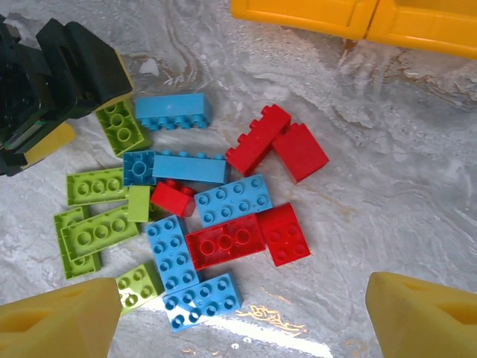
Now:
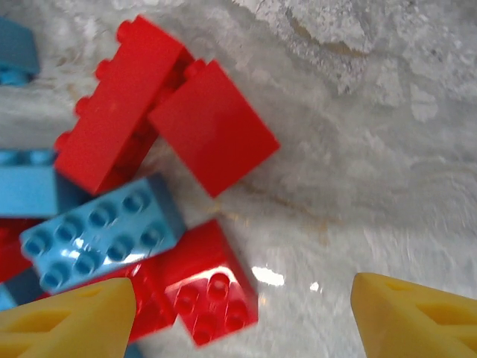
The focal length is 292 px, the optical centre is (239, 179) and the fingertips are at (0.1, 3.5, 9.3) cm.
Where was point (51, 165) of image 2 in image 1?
[224, 160]
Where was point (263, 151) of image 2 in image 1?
[322, 163]
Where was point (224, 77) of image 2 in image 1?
[307, 130]
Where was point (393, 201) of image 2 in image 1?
[385, 202]
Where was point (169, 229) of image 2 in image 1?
[270, 198]
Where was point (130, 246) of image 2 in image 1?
[250, 205]
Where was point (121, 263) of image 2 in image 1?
[245, 213]
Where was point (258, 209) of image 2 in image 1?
[312, 199]
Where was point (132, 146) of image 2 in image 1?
[259, 157]
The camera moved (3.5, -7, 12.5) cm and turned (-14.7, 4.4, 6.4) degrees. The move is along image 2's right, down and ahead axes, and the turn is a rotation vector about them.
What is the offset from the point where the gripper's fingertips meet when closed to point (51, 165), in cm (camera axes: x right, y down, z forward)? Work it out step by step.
Same point in image 1: (224, 160)
Lens distortion: small
With the camera's turn undone = (224, 160) rotated by (14.7, -4.4, -6.4) degrees = (193, 85)
Parallax in x = 193 − 51 = 142 px
Pixels from centre = 193 − 239 = -46 px
Depth = (focal length × move right − pixels from centre × move ahead) / parallax = (292 × 3.5 − (-46) × 12.5) / 142 = (1022 − (-575)) / 142 = 1597 / 142 = 11.2 cm
Right of the camera = (x − centre x) × depth / focal length = (51 − 239) × 11.2 / 292 = -7.2 cm
Down from the camera = (y − centre y) × depth / focal length = (165 − 179) × 11.2 / 292 = -0.5 cm
Offset = (right, down, depth) − fingertips = (-7.2, -0.5, 11.2) − (0.1, 3.5, 9.3) = (-7.3, -4.0, 1.9) cm
Is that point where the fingertips would close? no
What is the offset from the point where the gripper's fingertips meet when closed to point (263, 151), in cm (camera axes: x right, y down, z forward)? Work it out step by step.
Same point in image 1: (322, 163)
Lens distortion: small
With the camera's turn undone = (322, 163) rotated by (14.7, -4.4, -6.4) degrees = (295, 78)
Parallax in y = 78 − 151 = -73 px
Pixels from centre = 78 − 179 = -101 px
Depth = (focal length × move down − pixels from centre × move ahead) / parallax = (292 × (-7) − (-101) × 12.5) / (-73) = (-2044 − (-1262.5)) / (-73) = -781.5 / (-73) = 10.7 cm
Right of the camera = (x − centre x) × depth / focal length = (263 − 239) × 10.7 / 292 = 0.9 cm
Down from the camera = (y − centre y) × depth / focal length = (151 − 179) × 10.7 / 292 = -1.0 cm
Offset = (right, down, depth) − fingertips = (0.9, -1.0, 10.7) − (0.1, 3.5, 9.3) = (0.8, -4.5, 1.4) cm
Is that point where the fingertips would close? no
